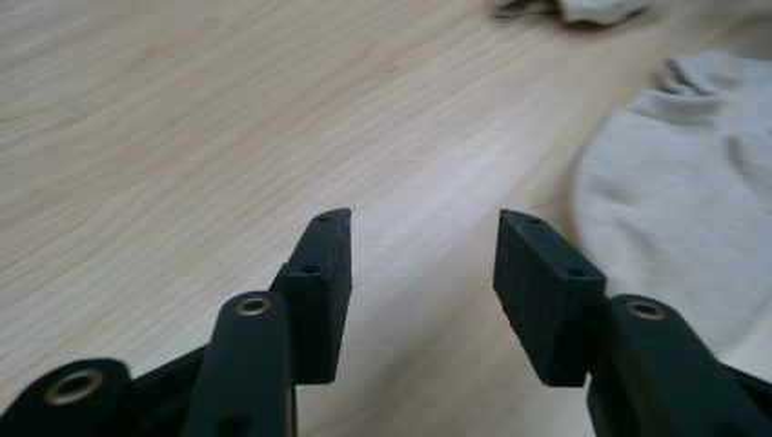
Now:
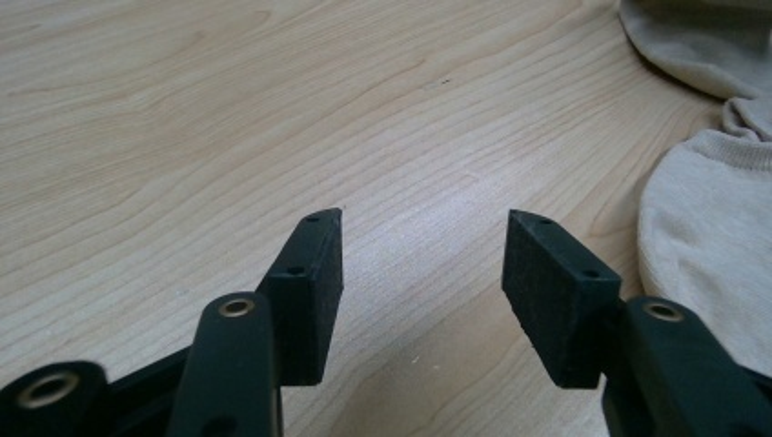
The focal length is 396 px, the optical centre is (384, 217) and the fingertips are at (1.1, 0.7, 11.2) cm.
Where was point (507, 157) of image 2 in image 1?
[453, 138]
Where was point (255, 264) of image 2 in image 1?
[213, 268]
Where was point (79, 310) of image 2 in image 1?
[51, 327]
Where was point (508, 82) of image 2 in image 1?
[453, 63]
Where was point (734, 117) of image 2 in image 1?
[673, 74]
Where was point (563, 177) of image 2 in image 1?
[508, 152]
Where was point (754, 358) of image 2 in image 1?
[684, 308]
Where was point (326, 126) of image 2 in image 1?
[277, 127]
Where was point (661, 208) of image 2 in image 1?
[598, 173]
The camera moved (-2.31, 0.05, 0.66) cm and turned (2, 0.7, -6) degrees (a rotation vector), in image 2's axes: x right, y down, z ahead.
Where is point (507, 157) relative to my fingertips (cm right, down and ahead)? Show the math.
In image 1: (453, 138)
Lens distortion: small
Corrected for the turn = (453, 138) rotated by (-2, -0.7, 6) degrees = (455, 160)
Parallax in x = 455 − 507 = -52 px
Pixels from centre = 455 − 384 = 71 px
Depth = (focal length × move right − pixels from centre × move ahead) ÷ parallax = (396 × (-2.31) − 71 × 0.66) ÷ (-52) = (-914.76 − 46.86) ÷ (-52) = -961.62 ÷ (-52) = 18.5 cm
Right of the camera = (x − centre x) × depth ÷ focal length = (507 − 384) × 18.5 ÷ 396 = 5.7 cm
Down from the camera = (y − centre y) × depth ÷ focal length = (157 − 217) × 18.5 ÷ 396 = -2.8 cm
From the fingertips = (right, down, depth) − fingertips = (5.7, -2.8, 18.5) − (1.1, 0.7, 11.2) = (4.6, -3.5, 7.3) cm
Between the fingers? no
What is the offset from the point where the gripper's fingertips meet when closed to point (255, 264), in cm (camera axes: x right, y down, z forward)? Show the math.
In image 1: (213, 268)
Lens distortion: small
Corrected for the turn = (213, 268) rotated by (-2, -0.7, 6) degrees = (201, 264)
Parallax in x = 201 − 255 = -54 px
Pixels from centre = 201 − 384 = -183 px
Depth = (focal length × move right − pixels from centre × move ahead) ÷ parallax = (396 × (-2.31) − (-183) × 0.66) ÷ (-54) = (-914.76 − (-120.78)) ÷ (-54) = -793.98 ÷ (-54) = 14.7 cm
Right of the camera = (x − centre x) × depth ÷ focal length = (255 − 384) × 14.7 ÷ 396 = -4.8 cm
Down from the camera = (y − centre y) × depth ÷ focal length = (264 − 217) × 14.7 ÷ 396 = 1.7 cm
From the fingertips = (right, down, depth) − fingertips = (-4.8, 1.7, 14.7) − (1.1, 0.7, 11.2) = (-5.9, 1.0, 3.5) cm
Between the fingers? no
